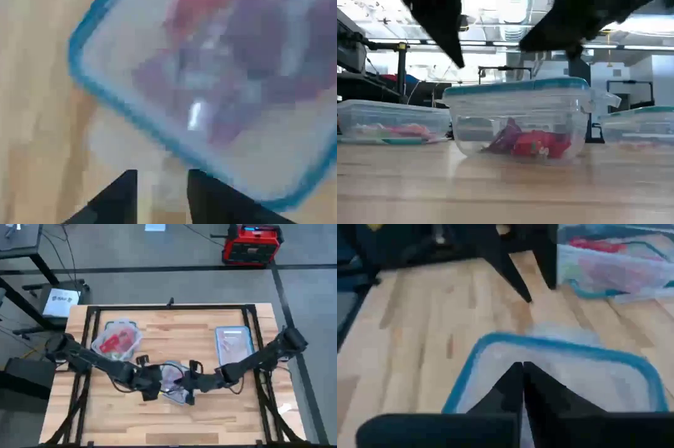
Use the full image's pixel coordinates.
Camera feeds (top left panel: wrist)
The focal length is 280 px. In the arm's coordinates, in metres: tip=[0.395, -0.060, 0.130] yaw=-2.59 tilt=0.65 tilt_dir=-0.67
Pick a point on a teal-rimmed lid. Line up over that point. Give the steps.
Teal-rimmed lid: pixel (120, 100)
Spot straight below the gripper: (191, 196)
Offset right in the image ≈ -0.060 m
Offset up in the image ≈ 0.087 m
Image right, in the arm's axes = (cos(yaw), sin(yaw)) = (cos(-2.59), sin(-2.59)) = (-0.852, -0.524)
Image up, in the arm's axes = (-sin(yaw), cos(yaw)) = (0.524, -0.852)
Move = offset right × image right + offset up × image up = -0.060 × (-0.852, -0.524) + 0.087 × (0.524, -0.852) = (0.097, -0.043) m
New position = tip + move = (0.395, -0.060) + (0.097, -0.043) = (0.492, -0.103) m
Distance to move = √(0.097² + (-0.043)²) = 0.106 m
Lined up before moving (within 0.02 m)? 0.106 ≥ 0.02, so no
